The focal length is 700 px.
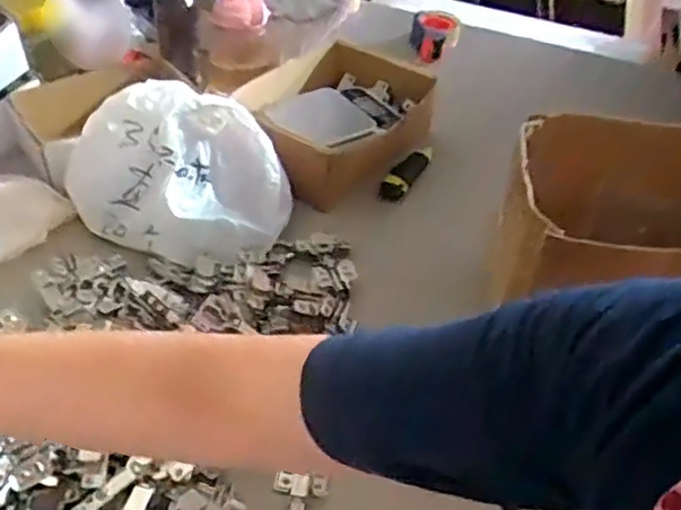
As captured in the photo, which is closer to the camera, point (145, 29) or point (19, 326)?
point (19, 326)

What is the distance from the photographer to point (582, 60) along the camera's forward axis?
5.523 feet

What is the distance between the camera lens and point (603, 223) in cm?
87.2

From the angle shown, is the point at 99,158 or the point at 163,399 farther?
the point at 99,158

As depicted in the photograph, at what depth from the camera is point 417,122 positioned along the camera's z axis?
3.643ft

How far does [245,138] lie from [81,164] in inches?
8.31

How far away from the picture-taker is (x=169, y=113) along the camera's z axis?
864 millimetres

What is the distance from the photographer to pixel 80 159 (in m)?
0.891

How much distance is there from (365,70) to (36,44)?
1.969ft

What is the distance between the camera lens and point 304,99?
1.099 meters

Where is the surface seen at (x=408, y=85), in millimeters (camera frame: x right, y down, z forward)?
(115, -289, 1189)

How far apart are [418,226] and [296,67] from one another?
0.334 metres

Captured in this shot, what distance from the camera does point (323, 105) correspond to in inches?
44.34

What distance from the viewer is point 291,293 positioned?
2.768 ft

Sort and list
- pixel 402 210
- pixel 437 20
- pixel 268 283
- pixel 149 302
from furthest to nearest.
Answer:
pixel 437 20 → pixel 402 210 → pixel 268 283 → pixel 149 302

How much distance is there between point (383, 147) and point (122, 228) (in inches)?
15.76

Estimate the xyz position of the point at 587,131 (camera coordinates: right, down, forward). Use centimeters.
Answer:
(26.9, -13.5, 76.0)

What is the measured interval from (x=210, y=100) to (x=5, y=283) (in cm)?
34.3

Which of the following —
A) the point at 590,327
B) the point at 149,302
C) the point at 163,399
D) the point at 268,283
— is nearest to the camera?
the point at 590,327

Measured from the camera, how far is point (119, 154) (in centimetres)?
88.8

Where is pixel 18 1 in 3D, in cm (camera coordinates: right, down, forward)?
(-58.0, -45.7, 125.9)

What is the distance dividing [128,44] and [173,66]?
0.185 metres

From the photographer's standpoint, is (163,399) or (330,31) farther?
(330,31)
